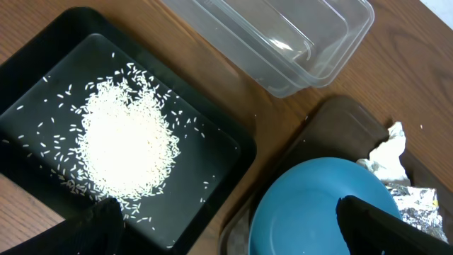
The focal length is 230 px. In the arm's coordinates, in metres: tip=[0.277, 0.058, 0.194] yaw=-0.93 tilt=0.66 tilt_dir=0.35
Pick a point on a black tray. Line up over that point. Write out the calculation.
Black tray: at (66, 55)
Where the gripper would land: (192, 181)
Error right in the picture ~ -0.158 m
Error up in the picture ~ 0.151 m
Picture right, in the arm's axes = (cos(yaw), sin(yaw)) = (cos(-0.93), sin(-0.93)) = (0.598, -0.802)
Picture up, in the arm's axes = (-sin(yaw), cos(yaw)) = (0.802, 0.598)
Move = error right * picture right + error up * picture up = -0.158 * (0.598, -0.802) + 0.151 * (0.802, 0.598) = (0.027, 0.217) m
Goal = tip + move = (0.277, 0.058) + (0.027, 0.217) = (0.304, 0.275) m
Length of the move = sqrt(0.027**2 + 0.217**2) = 0.219 m
Lined up to begin with (within 0.02 m)? 0.219 >= 0.02, so no
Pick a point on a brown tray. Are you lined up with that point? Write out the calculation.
Brown tray: at (343, 133)
Where the gripper would land: (192, 181)
Error right in the picture ~ 0.220 m
Error up in the picture ~ 0.068 m
Picture right, in the arm's axes = (cos(yaw), sin(yaw)) = (cos(-0.93), sin(-0.93)) = (0.598, -0.802)
Picture up, in the arm's axes = (-sin(yaw), cos(yaw)) = (0.802, 0.598)
Move = error right * picture right + error up * picture up = 0.220 * (0.598, -0.802) + 0.068 * (0.802, 0.598) = (0.186, -0.136) m
Goal = tip + move = (0.277, 0.058) + (0.186, -0.136) = (0.463, -0.078) m
Length of the move = sqrt(0.186**2 + (-0.136)**2) = 0.230 m
Lined up (within 0.02 m)? 0.230 >= 0.02, so no
